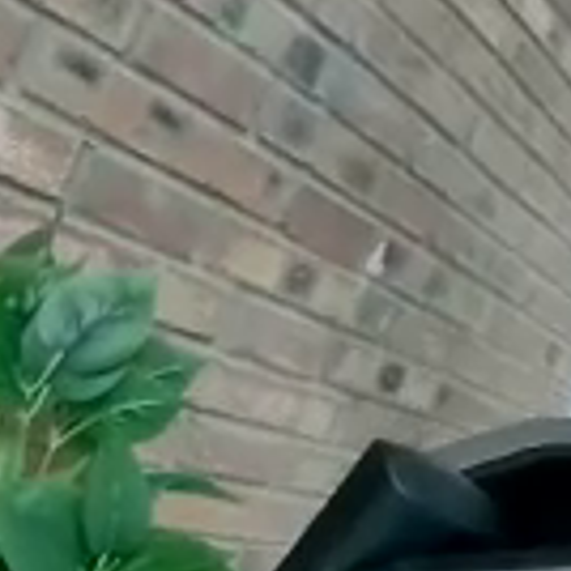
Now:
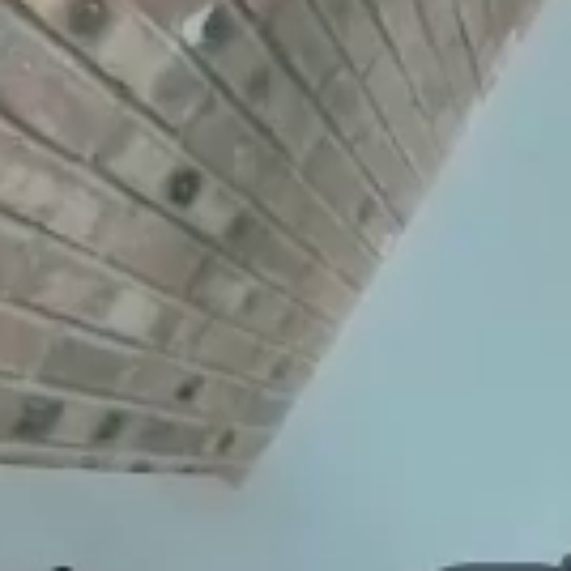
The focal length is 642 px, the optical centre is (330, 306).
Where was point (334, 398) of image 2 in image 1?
hidden
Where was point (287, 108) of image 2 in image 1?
[462, 296]
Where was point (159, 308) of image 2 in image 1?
hidden
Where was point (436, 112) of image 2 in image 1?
out of view
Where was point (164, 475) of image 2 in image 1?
out of view
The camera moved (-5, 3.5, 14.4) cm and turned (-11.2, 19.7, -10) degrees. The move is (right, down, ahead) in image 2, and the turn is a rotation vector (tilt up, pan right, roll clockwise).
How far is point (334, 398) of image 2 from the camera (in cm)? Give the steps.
In image 1: hidden, so can't triangulate
Depth by eye ≈ 91.8 cm
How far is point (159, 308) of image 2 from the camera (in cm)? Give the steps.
In image 1: hidden, so can't triangulate
Depth by eye ≈ 60.0 cm
